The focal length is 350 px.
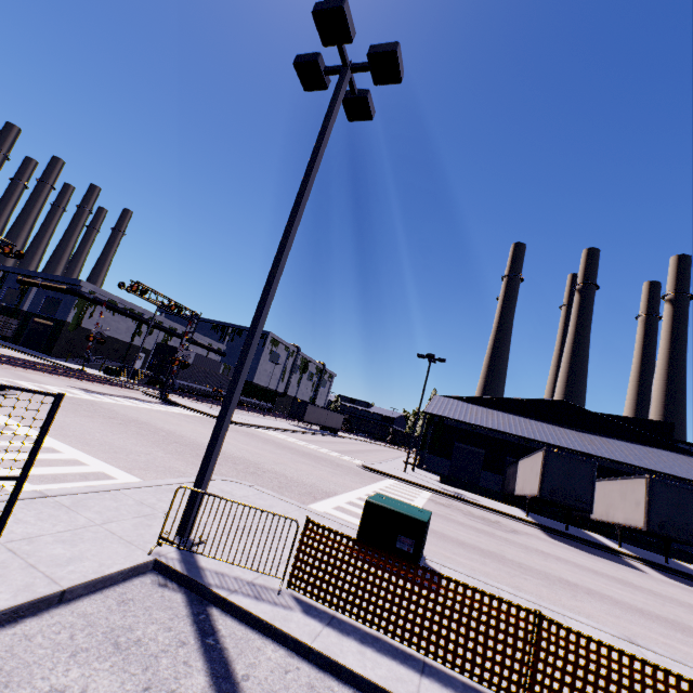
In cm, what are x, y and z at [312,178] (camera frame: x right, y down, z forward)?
(-69, -342, 704)

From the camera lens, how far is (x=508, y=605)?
435 centimetres

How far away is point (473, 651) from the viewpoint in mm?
4277

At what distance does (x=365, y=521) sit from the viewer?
295 inches

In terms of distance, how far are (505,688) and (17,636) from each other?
17.0 ft

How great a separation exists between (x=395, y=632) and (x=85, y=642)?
3.54 metres

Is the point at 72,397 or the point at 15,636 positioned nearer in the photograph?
the point at 15,636

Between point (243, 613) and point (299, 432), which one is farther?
point (299, 432)

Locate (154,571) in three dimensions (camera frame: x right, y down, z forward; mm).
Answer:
(-2693, 3148, 4855)

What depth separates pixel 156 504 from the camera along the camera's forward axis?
6.86 metres

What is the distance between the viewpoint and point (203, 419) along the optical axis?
2633cm

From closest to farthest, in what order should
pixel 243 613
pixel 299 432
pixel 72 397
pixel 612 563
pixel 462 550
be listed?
1. pixel 243 613
2. pixel 462 550
3. pixel 612 563
4. pixel 72 397
5. pixel 299 432

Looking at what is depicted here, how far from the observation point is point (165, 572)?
4.82 metres

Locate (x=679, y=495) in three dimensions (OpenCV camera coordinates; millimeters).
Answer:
(17192, 7687, 17891)

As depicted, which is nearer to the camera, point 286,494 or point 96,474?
point 96,474

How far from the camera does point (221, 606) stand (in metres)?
4.46

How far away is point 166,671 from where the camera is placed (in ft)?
10.8

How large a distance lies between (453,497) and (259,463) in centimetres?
1358

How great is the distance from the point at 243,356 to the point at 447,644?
5.10 m

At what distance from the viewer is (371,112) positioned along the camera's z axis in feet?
27.7

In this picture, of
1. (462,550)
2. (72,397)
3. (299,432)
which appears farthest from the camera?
(299,432)

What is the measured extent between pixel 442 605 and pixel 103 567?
14.2ft

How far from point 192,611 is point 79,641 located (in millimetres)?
1202
